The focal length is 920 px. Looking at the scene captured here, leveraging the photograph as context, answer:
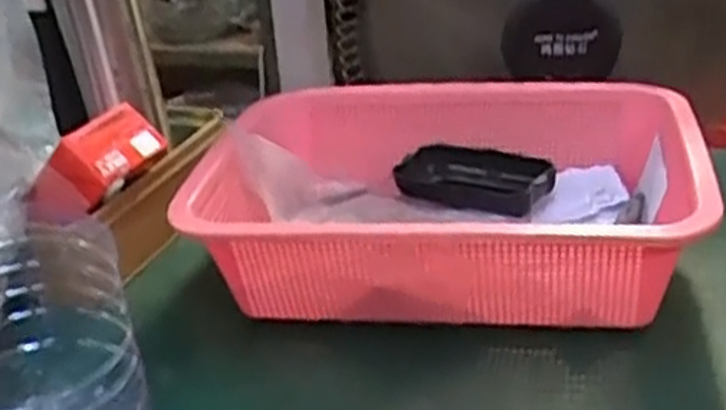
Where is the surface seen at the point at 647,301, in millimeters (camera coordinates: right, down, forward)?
(152, 51, 485)

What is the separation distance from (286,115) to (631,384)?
0.302 meters

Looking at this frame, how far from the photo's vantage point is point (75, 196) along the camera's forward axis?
566 millimetres

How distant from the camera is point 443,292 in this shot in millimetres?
504

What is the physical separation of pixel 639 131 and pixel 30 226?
1.301ft

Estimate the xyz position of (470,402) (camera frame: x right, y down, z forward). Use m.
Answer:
(0.056, 0.102, 0.473)

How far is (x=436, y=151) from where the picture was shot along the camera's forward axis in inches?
25.89

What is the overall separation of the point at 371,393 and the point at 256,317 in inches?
3.53

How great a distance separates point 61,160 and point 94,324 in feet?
0.401

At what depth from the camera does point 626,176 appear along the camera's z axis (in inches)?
25.34

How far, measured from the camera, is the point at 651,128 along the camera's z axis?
0.603 metres

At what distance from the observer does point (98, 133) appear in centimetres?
57.2

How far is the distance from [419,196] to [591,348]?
0.576ft

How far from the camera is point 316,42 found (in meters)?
0.671

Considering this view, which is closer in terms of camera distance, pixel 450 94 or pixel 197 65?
pixel 450 94

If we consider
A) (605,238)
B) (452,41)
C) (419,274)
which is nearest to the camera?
(605,238)

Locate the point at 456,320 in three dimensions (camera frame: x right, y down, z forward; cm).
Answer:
(5.3, 6.6, 52.2)

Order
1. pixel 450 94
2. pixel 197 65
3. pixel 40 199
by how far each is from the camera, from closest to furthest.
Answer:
1. pixel 40 199
2. pixel 450 94
3. pixel 197 65

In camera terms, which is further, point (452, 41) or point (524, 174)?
point (452, 41)

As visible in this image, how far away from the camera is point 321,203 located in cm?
62.8

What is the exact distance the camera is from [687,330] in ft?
1.651

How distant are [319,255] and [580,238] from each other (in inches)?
5.45

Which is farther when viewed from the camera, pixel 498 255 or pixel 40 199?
pixel 40 199
